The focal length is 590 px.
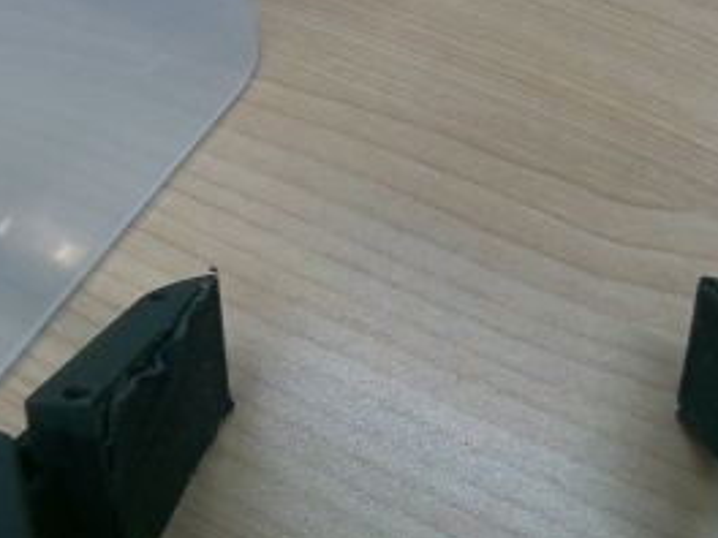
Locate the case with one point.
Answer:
[4, 123]

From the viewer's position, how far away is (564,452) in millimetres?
98

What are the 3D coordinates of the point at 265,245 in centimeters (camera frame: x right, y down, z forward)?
(-1.9, -0.5, 12.0)

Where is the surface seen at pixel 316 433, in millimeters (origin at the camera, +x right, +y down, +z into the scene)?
(-7, 28, 102)

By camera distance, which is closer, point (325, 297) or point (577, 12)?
point (325, 297)

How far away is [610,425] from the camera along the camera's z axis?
0.10m

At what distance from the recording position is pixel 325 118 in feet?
0.45

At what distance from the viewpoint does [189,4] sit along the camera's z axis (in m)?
0.16

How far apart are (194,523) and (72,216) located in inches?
2.67

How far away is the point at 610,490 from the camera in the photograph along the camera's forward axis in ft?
0.31

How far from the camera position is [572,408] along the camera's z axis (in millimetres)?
101

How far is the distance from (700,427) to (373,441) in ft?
0.17

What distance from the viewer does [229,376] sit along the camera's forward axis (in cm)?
10.8

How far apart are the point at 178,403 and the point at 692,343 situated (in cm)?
7.1

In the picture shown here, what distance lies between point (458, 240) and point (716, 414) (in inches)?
2.22

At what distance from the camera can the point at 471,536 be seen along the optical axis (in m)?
0.09

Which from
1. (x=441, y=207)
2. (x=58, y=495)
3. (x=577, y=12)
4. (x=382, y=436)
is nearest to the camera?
(x=58, y=495)

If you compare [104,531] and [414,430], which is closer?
[104,531]
